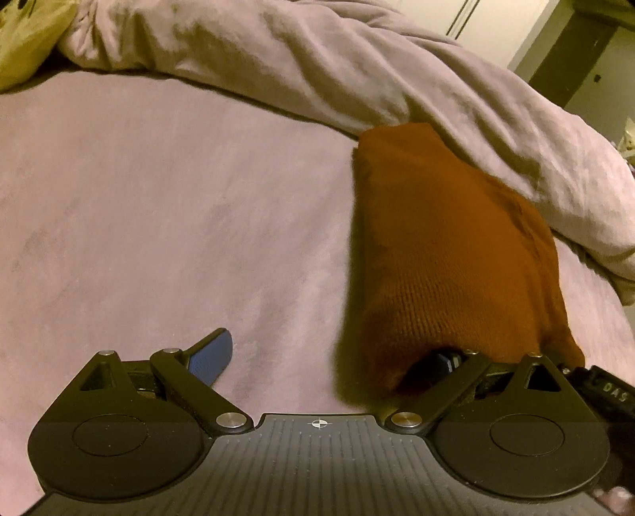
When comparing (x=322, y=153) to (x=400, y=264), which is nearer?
(x=400, y=264)

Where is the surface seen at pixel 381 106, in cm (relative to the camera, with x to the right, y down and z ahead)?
(6.9, -16.9, 28.6)

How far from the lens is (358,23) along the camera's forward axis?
0.294 m

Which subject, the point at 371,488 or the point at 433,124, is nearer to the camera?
the point at 371,488

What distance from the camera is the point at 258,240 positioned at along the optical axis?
0.201 meters

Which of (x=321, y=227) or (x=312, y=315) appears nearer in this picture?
(x=312, y=315)

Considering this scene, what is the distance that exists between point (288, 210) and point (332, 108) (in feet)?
0.498

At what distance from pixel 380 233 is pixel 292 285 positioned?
6.5 cm

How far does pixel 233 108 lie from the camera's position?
0.286 metres

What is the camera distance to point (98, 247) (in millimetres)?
155

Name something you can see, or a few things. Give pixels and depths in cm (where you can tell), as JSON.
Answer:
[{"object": "folded rust-orange knit garment", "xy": [449, 254]}, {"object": "pink bedsheet", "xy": [159, 222], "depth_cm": 18.2}, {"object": "crumpled duvet", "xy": [357, 72], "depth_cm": 27.5}]

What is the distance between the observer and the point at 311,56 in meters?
0.266

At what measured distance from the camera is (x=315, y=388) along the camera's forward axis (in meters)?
0.154

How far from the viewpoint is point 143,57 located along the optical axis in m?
0.270

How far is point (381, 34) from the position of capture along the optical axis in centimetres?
29.2

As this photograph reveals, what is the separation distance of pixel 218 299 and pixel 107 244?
0.282 feet

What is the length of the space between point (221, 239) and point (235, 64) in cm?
22.5

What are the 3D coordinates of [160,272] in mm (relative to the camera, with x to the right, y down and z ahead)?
(-96, 6, 163)
